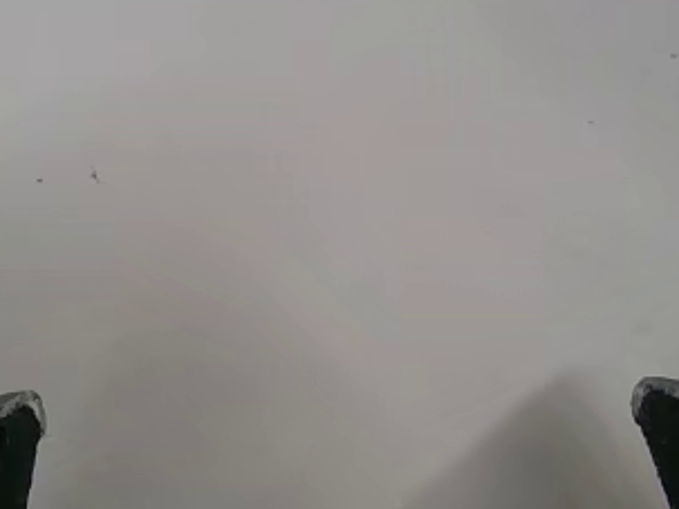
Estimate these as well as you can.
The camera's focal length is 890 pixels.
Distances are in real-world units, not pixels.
Based on this photo, what's the distance between point (x=122, y=346) and point (x=128, y=480)? -> About 19 millimetres
Distance of point (x=12, y=366) from the lens? -> About 110 millimetres
Find out if point (x=122, y=346) is farther than 68 millimetres from the camera -> Yes
